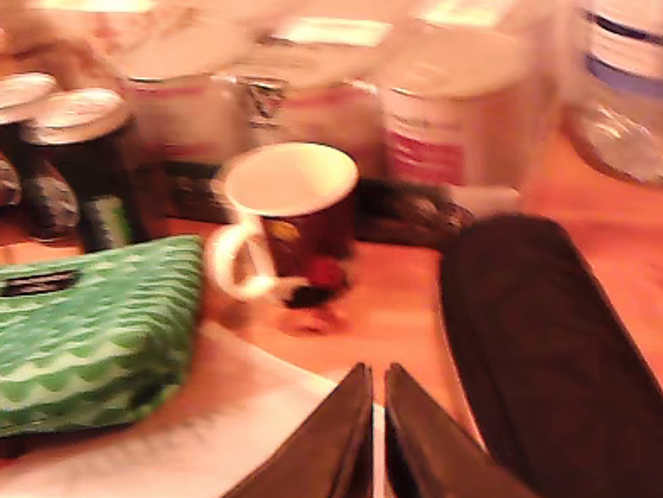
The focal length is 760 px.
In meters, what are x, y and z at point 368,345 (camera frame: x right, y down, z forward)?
(0.022, 0.058, 0.458)

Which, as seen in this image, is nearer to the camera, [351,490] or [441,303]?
[351,490]

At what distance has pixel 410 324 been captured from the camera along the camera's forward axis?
1.530ft

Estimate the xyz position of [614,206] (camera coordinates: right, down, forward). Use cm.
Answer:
(20.3, -3.0, 53.8)

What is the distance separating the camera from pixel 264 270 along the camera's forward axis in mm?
475

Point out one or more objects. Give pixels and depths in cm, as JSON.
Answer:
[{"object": "black case", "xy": [557, 375], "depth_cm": 36.1}]

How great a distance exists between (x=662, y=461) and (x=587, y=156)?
330mm

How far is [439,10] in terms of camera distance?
56.3cm

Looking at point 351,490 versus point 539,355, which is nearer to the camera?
point 351,490

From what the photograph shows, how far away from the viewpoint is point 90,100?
1.704 ft

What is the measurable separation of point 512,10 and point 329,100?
162 mm

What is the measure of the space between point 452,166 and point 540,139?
0.310ft

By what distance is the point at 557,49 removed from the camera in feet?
1.96

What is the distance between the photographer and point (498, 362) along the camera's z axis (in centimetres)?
37.7

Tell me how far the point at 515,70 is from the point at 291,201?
0.539ft

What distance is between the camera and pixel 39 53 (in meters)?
0.71

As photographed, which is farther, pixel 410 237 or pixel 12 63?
pixel 12 63

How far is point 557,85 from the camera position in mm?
610
